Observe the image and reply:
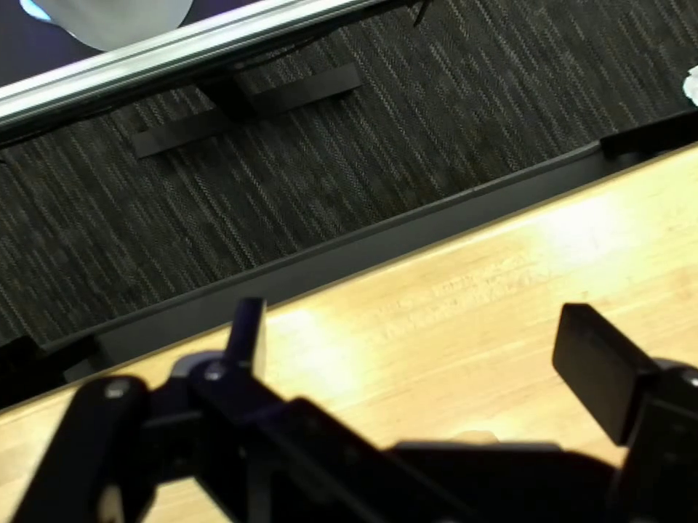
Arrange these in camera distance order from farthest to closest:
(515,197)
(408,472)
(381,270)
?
(515,197)
(381,270)
(408,472)

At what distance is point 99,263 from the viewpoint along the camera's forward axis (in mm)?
1321

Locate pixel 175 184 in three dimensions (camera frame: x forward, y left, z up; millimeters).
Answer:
(1314, 436, 195)

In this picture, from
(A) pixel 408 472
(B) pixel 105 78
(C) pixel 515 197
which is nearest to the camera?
(A) pixel 408 472

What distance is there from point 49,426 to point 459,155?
111.4 cm

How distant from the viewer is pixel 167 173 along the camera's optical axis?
4.309 feet

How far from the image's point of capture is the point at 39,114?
0.474 meters

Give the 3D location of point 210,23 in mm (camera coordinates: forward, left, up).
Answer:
(460, 121, 209)

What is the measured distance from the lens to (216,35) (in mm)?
462

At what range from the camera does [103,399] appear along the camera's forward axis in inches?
3.86

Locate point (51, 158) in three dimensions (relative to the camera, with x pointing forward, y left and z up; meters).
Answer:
(1.313, 0.758, 0.262)

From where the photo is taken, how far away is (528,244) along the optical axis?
1.355ft

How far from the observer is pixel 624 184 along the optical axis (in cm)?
41.1

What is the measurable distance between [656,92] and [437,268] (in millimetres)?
1206

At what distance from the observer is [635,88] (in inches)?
52.25

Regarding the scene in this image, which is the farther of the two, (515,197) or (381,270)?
(515,197)

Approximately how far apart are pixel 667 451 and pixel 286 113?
1297mm

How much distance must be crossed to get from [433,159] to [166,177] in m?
0.667

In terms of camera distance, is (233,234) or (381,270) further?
(233,234)

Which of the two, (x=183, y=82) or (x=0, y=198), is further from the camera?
(x=0, y=198)

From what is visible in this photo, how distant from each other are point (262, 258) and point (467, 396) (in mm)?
966

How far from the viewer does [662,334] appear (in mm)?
419

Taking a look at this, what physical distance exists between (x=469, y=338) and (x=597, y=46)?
3.873ft
